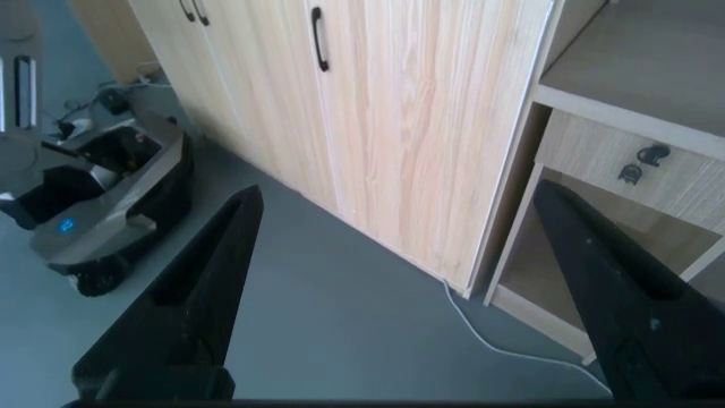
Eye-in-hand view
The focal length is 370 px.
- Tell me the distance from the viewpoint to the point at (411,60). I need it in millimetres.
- Roughly 618 mm from the viewpoint.
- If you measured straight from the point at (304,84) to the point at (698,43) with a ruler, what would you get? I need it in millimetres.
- Just about 682 mm.
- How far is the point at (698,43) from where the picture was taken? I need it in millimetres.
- Maybe 554 mm.
